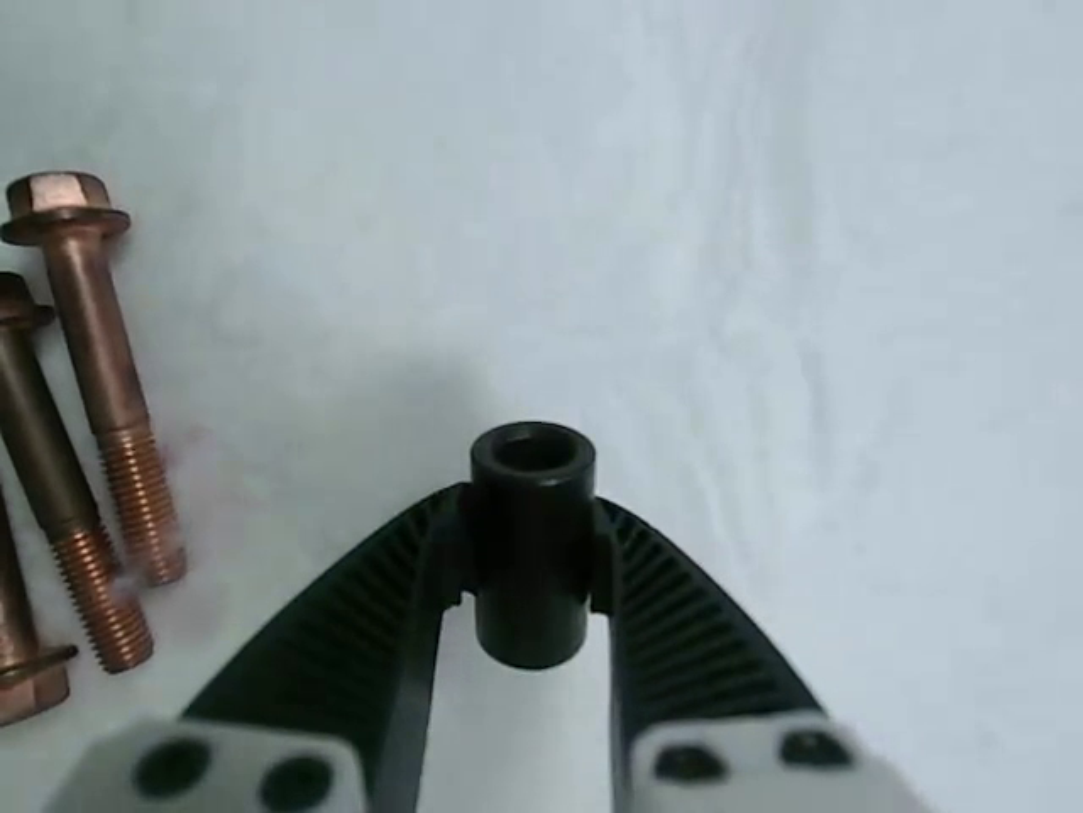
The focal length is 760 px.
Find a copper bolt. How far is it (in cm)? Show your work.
Location: (65, 215)
Opposite edges: (45, 173), (175, 511)
Size in the image = √((175 - 45)² + (511 - 173)²) = 362 px
Real size ≈ 6.4 cm
Depth = focal length · real size / size in the image = 760 · 6.4 / 362 = 13.4 cm
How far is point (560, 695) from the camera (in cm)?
15.2
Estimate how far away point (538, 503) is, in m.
0.12
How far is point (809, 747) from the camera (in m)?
0.08
